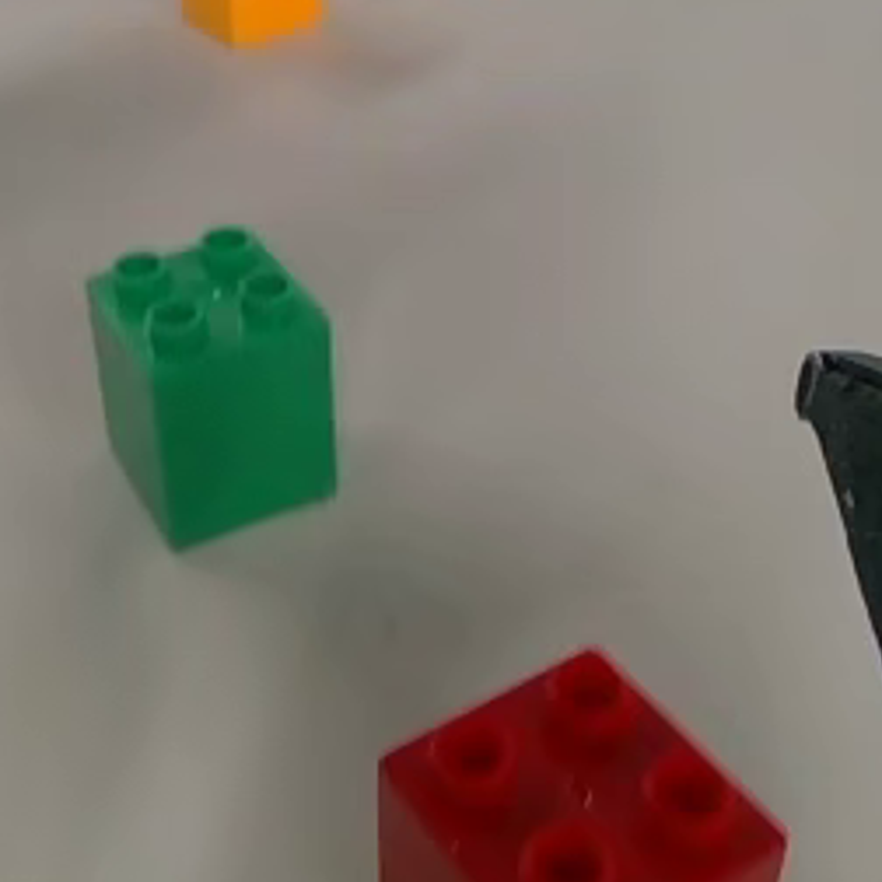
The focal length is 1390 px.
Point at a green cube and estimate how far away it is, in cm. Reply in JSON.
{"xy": [211, 344], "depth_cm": 20.5}
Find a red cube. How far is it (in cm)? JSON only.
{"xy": [579, 876], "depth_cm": 13.1}
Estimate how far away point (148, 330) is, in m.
0.203
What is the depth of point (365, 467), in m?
0.239
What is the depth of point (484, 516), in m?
0.228
